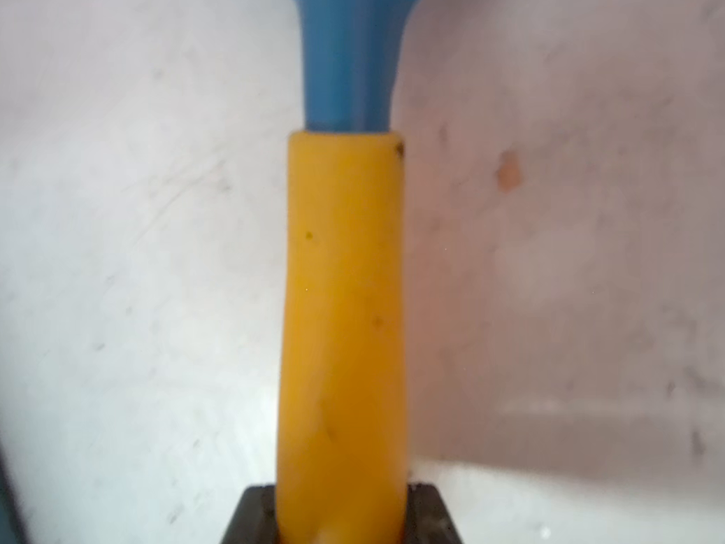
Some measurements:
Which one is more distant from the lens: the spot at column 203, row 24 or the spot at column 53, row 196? spot at column 53, row 196
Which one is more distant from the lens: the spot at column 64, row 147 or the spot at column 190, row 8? spot at column 64, row 147
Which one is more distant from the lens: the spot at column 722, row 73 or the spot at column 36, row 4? spot at column 36, row 4
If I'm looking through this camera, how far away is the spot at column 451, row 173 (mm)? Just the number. 86
